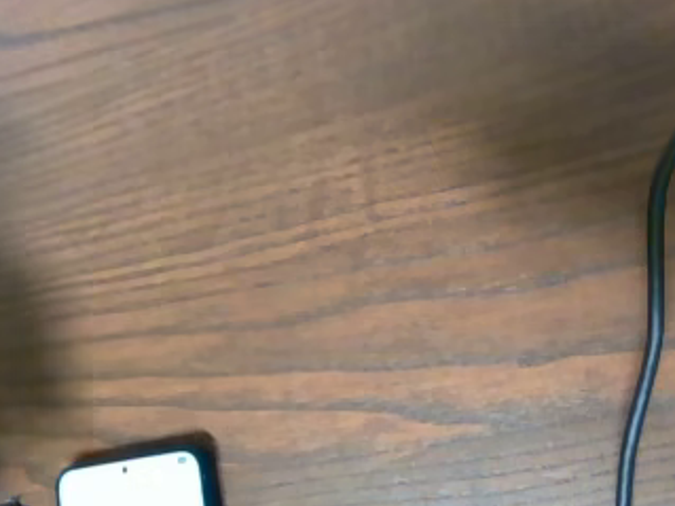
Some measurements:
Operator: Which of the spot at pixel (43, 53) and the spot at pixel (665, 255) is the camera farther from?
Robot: The spot at pixel (43, 53).
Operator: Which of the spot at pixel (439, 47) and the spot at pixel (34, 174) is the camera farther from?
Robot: The spot at pixel (34, 174).
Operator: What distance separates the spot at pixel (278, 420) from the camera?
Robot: About 27 cm.
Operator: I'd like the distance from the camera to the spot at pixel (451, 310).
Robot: About 25 cm.
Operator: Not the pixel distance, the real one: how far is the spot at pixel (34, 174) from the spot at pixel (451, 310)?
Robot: About 22 cm.
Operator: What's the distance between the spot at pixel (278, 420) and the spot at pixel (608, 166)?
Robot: About 15 cm.
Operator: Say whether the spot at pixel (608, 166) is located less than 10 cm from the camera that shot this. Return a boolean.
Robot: False
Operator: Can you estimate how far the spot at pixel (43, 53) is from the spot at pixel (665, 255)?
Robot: About 30 cm.
